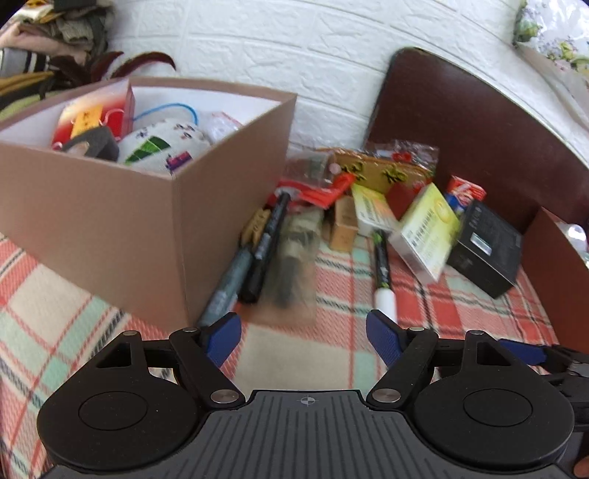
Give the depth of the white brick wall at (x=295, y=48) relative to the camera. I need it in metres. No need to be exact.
0.32 m.
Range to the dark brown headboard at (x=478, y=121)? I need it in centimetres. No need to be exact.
32 cm.
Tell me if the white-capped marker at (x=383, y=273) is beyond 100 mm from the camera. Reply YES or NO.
YES.
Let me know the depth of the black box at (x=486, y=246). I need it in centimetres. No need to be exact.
29 cm.
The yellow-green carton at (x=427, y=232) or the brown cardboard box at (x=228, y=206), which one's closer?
The brown cardboard box.
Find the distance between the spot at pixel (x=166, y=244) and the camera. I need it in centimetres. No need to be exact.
11 cm.
